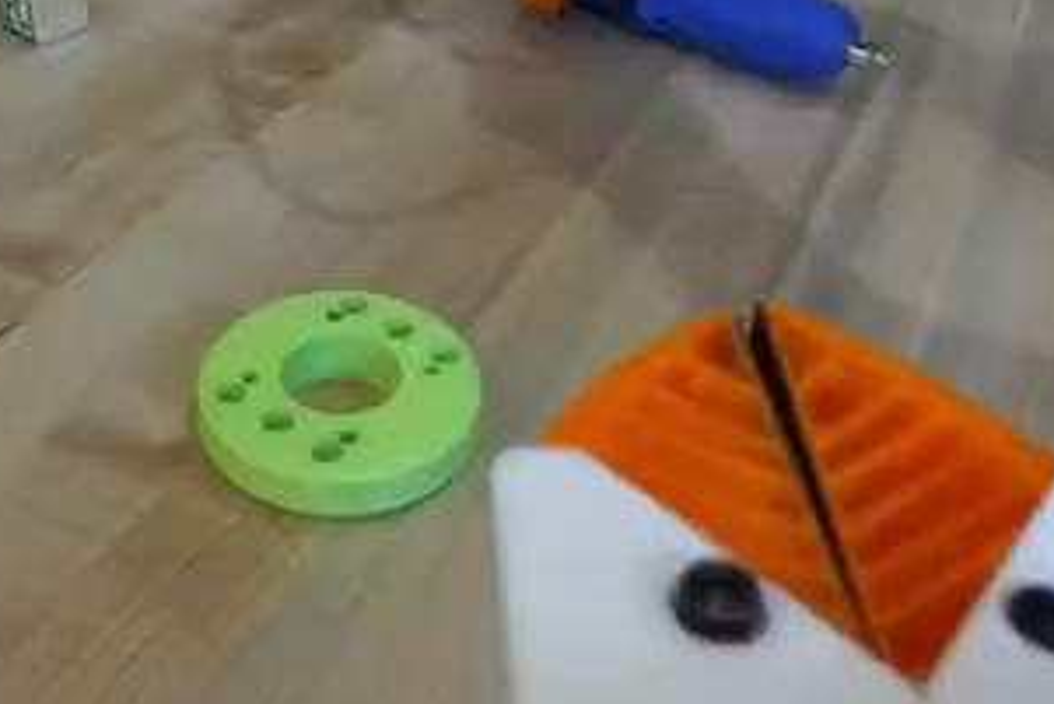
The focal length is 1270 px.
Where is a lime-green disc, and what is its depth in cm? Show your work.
Location: (337, 387)
Edges: (197, 404), (481, 404)
Span in the image = 481 - 197 = 284 px
True span ~ 8.6 cm
Depth = focal length * true span / span in the image = 1270 * 8.6 / 284 = 38.5 cm
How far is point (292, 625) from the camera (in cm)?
34.4
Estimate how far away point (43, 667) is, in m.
0.329
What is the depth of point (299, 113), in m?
0.560
